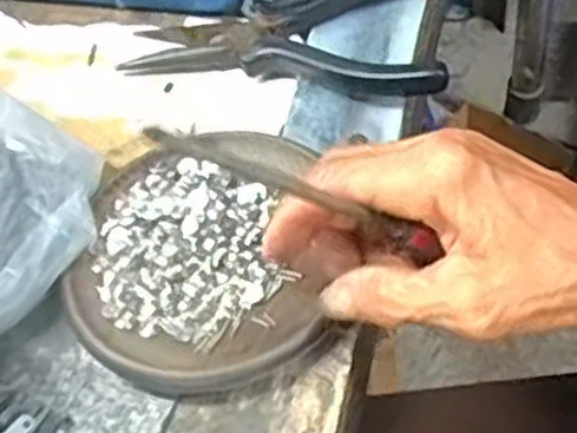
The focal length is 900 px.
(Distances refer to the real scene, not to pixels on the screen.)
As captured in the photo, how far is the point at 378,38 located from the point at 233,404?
182 millimetres

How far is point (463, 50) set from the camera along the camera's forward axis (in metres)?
1.278

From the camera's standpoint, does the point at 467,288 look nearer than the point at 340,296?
Yes

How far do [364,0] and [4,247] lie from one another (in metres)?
0.198

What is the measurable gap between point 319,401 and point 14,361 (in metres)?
0.118

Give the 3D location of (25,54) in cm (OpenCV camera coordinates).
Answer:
(-12.7, -7.9, 44.9)

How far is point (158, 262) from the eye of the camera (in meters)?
0.357

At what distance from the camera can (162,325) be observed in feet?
1.124

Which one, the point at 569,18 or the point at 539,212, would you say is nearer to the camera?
the point at 539,212

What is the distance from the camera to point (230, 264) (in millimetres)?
354

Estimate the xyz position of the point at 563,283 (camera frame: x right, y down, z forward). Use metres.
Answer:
(0.082, 0.020, 0.265)

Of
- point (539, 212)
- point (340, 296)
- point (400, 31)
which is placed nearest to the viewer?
point (539, 212)

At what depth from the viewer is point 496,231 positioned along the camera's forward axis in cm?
26.9

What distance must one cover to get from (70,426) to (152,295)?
5.4cm

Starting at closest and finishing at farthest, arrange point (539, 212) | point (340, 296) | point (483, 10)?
1. point (539, 212)
2. point (340, 296)
3. point (483, 10)

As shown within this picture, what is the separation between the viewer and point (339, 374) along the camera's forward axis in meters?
0.331

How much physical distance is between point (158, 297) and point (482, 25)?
1.056 meters

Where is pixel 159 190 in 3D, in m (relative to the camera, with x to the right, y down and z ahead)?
(-0.052, -0.011, 0.374)

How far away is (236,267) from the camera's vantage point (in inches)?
13.90

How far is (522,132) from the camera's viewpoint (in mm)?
1088

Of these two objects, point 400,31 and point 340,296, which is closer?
point 340,296

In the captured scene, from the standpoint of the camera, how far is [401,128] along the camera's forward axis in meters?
0.389
